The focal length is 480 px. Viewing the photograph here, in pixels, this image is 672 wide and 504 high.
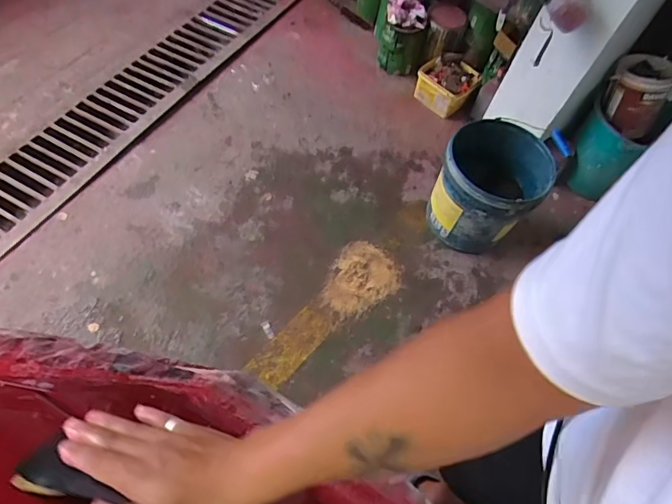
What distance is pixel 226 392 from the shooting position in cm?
59.7

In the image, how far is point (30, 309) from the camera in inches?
52.08

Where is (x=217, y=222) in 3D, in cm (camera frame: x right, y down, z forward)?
(-38.8, -9.8, 156.4)

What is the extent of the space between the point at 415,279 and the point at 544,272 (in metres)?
1.224

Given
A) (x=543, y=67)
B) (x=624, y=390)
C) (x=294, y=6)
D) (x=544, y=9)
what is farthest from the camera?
(x=294, y=6)

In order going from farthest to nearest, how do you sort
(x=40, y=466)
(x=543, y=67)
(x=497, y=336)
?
(x=543, y=67), (x=40, y=466), (x=497, y=336)

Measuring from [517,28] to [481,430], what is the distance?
63.77 inches

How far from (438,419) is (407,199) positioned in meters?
1.384

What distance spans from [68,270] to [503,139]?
4.558 feet

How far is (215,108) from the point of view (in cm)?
187.8

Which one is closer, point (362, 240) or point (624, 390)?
point (624, 390)

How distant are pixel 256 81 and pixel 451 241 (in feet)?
3.669

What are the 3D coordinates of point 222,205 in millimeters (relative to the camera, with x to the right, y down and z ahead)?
(-381, -156, 1604)

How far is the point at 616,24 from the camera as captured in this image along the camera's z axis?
1.316 m

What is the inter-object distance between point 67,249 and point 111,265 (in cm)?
15.8

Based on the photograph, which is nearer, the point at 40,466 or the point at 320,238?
the point at 40,466

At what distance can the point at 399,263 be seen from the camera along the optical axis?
153.1cm

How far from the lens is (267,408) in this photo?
636 millimetres

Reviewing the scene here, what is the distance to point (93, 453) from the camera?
40.8 cm

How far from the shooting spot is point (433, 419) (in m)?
0.339

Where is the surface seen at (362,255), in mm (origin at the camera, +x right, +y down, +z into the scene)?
(85, 11, 1531)

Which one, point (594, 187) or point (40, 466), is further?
point (594, 187)

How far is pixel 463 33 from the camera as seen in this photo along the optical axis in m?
1.915
